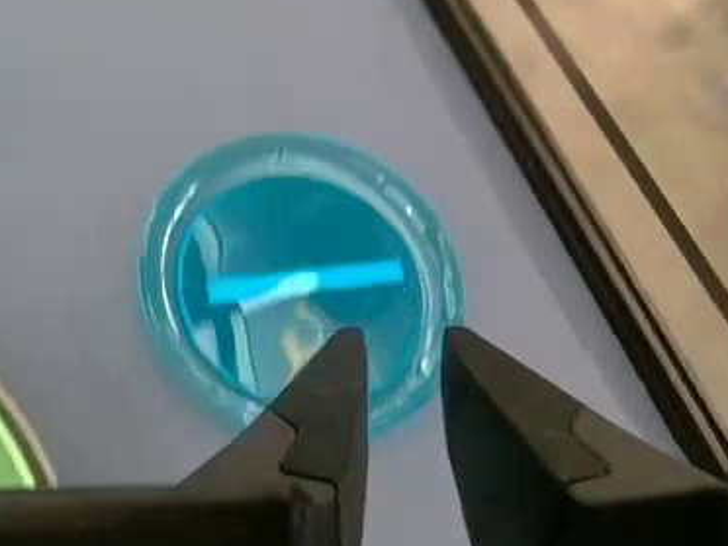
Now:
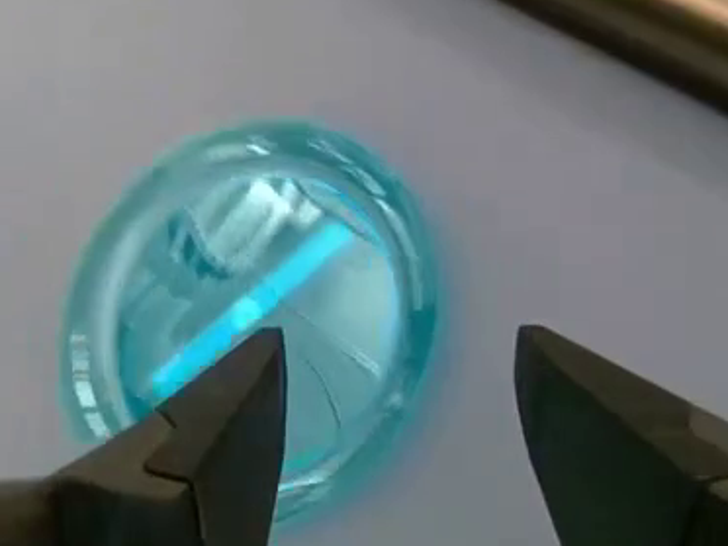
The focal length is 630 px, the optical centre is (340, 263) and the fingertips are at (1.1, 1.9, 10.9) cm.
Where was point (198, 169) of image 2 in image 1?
[305, 161]
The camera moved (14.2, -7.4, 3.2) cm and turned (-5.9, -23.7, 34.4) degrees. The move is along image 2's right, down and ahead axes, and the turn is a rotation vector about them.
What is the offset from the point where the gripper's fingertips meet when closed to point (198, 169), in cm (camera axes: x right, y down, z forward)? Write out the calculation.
Same point in image 1: (305, 161)
Lens distortion: small
Without the rotation = (305, 161) rotated by (5.9, 23.7, -34.4) degrees = (484, 51)
Disparity in x = 484 - 198 = 286 px
Pixels from centre = 484 - 340 = 144 px
Depth = (focal length * move right - pixels from centre * move ahead) / disparity = (630 * 14.2 - 144 * 3.2) / 286 = (8946 - 460.8) / 286 = 8485.2 / 286 = 29.7 cm
Right of the camera = (x - centre x) * depth / focal length = (198 - 340) * 29.7 / 630 = -6.7 cm
Down from the camera = (y - centre y) * depth / focal length = (169 - 263) * 29.7 / 630 = -4.4 cm
Offset = (right, down, depth) - fingertips = (-6.7, -4.4, 29.7) - (1.1, 1.9, 10.9) = (-7.8, -6.3, 18.8) cm
Is that point where the fingertips would close? no
